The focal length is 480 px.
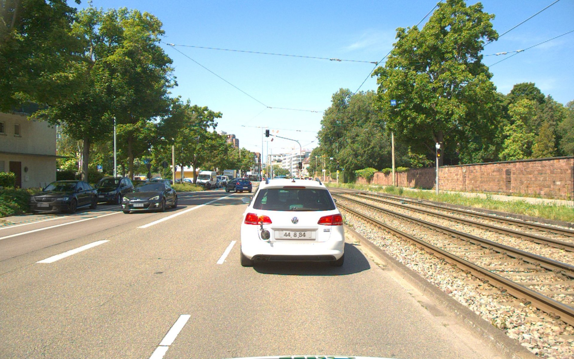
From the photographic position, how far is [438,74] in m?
44.7

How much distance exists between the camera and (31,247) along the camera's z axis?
34.3ft

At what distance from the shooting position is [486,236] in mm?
12612

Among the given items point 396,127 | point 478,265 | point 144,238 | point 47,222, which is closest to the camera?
point 478,265

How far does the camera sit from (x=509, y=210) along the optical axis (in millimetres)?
18292

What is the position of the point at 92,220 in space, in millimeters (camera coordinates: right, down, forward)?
(-7407, 1542, 17980)

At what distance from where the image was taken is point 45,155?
39901 millimetres

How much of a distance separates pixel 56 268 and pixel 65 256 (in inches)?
46.0

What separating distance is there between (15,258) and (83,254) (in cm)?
112

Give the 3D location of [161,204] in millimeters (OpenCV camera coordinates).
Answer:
(-5881, 1215, 21849)

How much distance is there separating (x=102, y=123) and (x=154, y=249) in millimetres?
25457

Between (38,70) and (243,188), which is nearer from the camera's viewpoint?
(38,70)

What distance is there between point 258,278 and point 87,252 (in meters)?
4.16

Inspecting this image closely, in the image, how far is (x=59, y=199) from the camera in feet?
72.0

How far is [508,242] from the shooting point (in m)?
11.5

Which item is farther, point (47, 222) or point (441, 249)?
point (47, 222)

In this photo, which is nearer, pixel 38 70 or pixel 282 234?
pixel 282 234

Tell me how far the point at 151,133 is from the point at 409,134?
74.5 ft

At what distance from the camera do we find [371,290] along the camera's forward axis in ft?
21.6

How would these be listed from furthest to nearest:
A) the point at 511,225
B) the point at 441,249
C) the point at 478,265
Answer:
the point at 511,225 > the point at 441,249 > the point at 478,265

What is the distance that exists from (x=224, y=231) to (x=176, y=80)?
2425 centimetres

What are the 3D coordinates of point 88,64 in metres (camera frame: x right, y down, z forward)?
(-11.23, -5.89, 26.63)

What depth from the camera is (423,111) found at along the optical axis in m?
43.6
